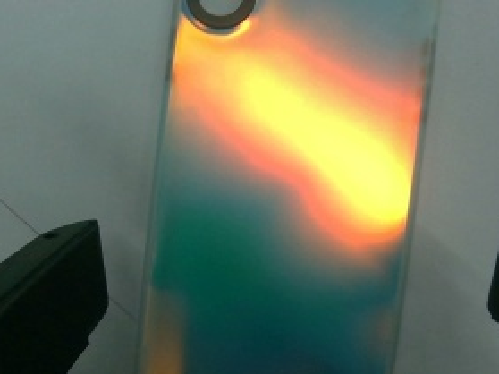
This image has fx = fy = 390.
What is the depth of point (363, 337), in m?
0.12
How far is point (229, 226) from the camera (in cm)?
11.7
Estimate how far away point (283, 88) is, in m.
0.12
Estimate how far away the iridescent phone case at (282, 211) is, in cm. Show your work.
True size ~ 7.8 cm
Endpoints: (155, 196), (409, 226)
Size in pixels = sqrt((409 - 155)**2 + (226 - 196)**2) = 256 px
Distance from the camera = focal length * true size / size in pixels = 390 * 7.8 / 256 = 11.9 cm
